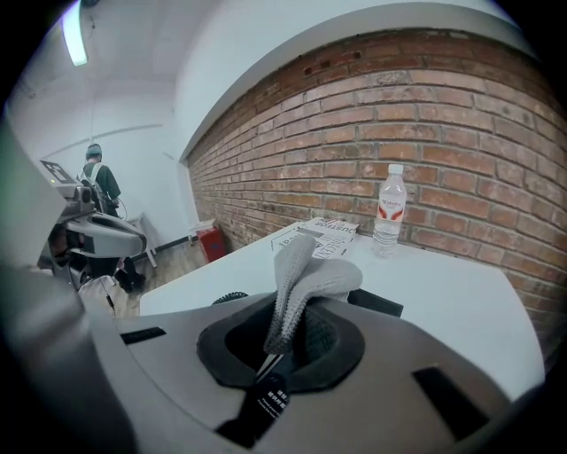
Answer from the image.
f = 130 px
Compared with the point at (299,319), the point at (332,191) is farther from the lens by 0.385m.
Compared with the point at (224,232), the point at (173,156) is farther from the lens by 0.307m.
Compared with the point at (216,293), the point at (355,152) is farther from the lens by 0.124m.
